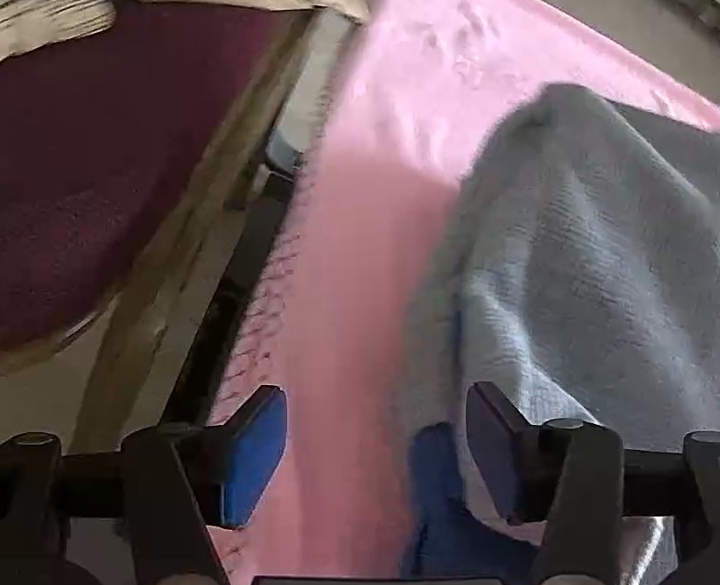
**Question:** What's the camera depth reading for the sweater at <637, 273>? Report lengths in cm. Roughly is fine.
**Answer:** 22

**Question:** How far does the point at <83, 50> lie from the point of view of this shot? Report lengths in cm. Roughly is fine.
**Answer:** 23

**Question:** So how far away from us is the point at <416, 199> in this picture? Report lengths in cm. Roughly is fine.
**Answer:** 35

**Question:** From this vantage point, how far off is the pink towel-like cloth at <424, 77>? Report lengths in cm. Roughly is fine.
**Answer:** 42

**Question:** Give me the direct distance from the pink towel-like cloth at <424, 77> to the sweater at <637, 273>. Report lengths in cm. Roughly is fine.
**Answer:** 25

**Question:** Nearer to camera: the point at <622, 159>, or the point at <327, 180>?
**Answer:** point at <622, 159>

